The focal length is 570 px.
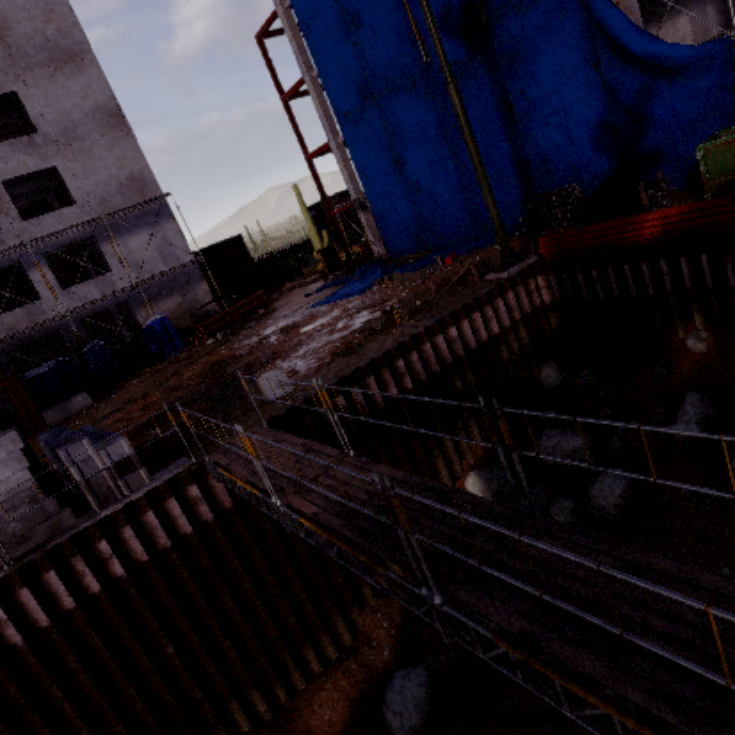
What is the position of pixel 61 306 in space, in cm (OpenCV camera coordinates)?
(-1696, -338, 3202)

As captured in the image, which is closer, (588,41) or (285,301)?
(588,41)

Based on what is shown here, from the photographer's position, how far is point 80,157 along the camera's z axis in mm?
32292

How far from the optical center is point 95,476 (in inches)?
465

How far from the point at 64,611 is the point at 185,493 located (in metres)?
3.08

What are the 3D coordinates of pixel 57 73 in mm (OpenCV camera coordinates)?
(-16882, -16058, 31592)

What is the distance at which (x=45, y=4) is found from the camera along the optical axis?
31204 millimetres

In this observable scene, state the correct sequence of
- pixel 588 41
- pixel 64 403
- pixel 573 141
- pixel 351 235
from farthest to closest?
pixel 351 235 → pixel 64 403 → pixel 573 141 → pixel 588 41

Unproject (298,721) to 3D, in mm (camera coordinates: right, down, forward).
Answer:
(-1602, 8227, 13220)

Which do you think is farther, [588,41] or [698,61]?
[588,41]

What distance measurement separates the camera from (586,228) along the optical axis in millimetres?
15676

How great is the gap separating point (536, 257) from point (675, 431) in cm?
1477

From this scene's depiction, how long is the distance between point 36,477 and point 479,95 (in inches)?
833

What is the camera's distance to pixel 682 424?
12563mm

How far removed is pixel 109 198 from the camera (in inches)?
1302

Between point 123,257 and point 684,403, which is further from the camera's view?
point 123,257

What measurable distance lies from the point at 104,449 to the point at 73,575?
2.50 m

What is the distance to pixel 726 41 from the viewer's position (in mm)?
15902

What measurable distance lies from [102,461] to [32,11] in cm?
3096

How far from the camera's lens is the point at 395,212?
31.4 m

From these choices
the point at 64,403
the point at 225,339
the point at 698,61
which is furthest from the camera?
the point at 225,339

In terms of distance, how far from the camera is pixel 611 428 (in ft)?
49.1

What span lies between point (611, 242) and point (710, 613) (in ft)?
46.2
